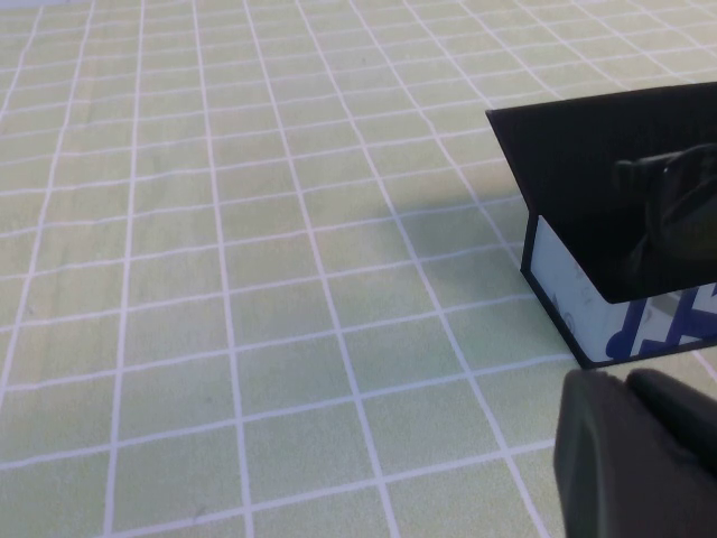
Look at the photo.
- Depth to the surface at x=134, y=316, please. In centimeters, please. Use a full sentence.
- The surface at x=134, y=316 lies at roughly 31.9 centimeters from the camera.
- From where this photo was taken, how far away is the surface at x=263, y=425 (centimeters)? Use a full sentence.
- The surface at x=263, y=425 lies at roughly 26.7 centimeters from the camera.
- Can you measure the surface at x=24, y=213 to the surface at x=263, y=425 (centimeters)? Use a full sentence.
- Measured point to point, the surface at x=24, y=213 and the surface at x=263, y=425 are 21.9 centimeters apart.
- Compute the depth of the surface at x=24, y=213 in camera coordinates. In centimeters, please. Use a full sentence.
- The depth of the surface at x=24, y=213 is 39.0 centimeters.
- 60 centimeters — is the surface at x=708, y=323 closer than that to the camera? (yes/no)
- yes
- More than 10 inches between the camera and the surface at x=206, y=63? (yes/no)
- yes
